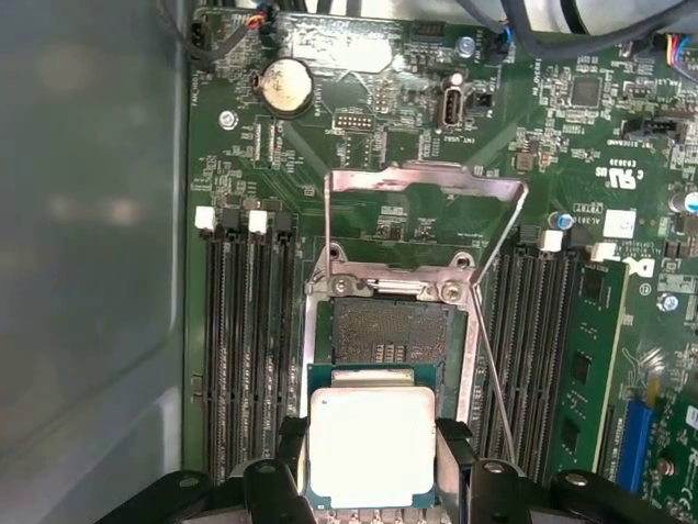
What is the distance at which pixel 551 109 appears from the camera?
0.182 metres

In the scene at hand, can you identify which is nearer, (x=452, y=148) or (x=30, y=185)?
(x=30, y=185)

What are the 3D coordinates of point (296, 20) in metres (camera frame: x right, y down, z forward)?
(-0.021, -0.098, 0.176)

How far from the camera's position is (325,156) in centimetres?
18.3

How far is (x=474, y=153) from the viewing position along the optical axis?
184 millimetres

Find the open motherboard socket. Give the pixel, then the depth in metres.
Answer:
(390, 327), 0.189 metres

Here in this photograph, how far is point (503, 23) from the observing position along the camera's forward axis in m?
0.153

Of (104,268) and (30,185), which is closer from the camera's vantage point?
(30,185)

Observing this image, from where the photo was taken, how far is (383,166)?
0.184 meters

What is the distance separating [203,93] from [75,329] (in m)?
0.109

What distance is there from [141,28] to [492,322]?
0.569 feet

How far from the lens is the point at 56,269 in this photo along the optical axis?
10.7 centimetres

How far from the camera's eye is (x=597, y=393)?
16.6 centimetres

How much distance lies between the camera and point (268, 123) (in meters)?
0.181

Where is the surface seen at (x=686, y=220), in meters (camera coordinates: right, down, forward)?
(0.145, -0.018, 0.184)

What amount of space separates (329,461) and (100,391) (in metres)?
0.075

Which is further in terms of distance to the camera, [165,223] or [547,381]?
[547,381]

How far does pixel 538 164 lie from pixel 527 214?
0.022 m

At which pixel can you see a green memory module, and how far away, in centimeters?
(580, 361), 17.9 centimeters

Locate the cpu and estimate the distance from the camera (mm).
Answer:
(371, 444), 141 mm
